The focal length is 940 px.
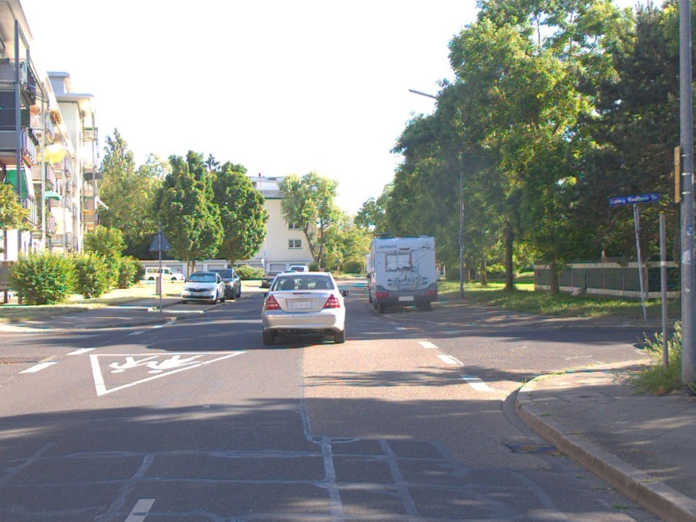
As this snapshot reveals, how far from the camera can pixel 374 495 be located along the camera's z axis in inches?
262

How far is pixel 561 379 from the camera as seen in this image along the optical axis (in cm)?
1280

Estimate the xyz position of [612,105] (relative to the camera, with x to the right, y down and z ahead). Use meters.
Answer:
(8.27, -4.65, 29.62)

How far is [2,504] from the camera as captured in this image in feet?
21.2

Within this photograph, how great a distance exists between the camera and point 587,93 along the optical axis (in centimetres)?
2922

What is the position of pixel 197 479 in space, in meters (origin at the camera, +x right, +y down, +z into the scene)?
(-1.12, 1.55, 6.94)

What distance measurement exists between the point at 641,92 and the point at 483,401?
1803 cm

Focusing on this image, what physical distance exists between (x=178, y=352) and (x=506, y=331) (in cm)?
842

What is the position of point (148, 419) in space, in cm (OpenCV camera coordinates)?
(-210, 159, 979)

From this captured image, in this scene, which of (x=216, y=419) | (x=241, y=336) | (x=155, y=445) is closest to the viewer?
(x=155, y=445)

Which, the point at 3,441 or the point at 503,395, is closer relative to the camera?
the point at 3,441

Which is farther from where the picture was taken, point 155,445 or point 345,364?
point 345,364

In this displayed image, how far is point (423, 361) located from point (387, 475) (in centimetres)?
831

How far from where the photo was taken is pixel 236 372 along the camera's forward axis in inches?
553

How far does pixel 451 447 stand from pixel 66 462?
3448mm

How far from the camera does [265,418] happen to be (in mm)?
9815

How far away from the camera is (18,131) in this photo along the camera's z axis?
39.7m

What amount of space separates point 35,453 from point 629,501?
4.97m

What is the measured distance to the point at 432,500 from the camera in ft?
21.6

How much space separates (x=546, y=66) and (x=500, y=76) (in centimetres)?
428

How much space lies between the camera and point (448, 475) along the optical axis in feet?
24.4

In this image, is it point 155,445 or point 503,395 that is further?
point 503,395

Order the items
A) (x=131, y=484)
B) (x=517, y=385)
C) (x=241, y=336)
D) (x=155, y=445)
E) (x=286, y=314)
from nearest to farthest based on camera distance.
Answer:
(x=131, y=484), (x=155, y=445), (x=517, y=385), (x=286, y=314), (x=241, y=336)
